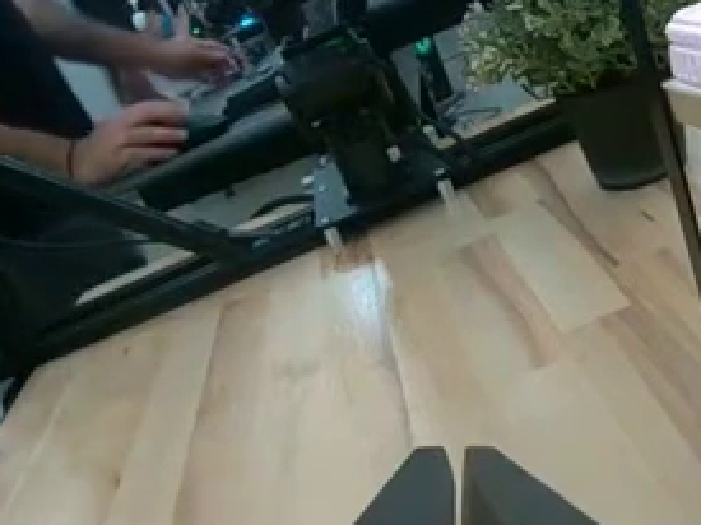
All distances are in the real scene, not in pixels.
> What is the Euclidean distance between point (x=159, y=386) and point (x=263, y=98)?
around 63.0 cm
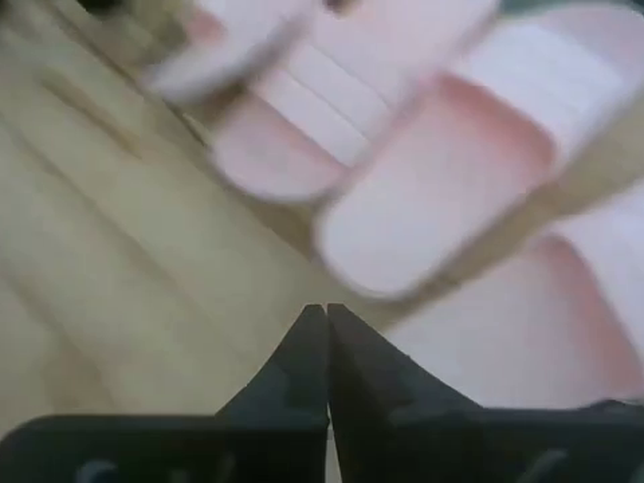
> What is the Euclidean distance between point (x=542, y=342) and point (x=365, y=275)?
around 10.6 cm
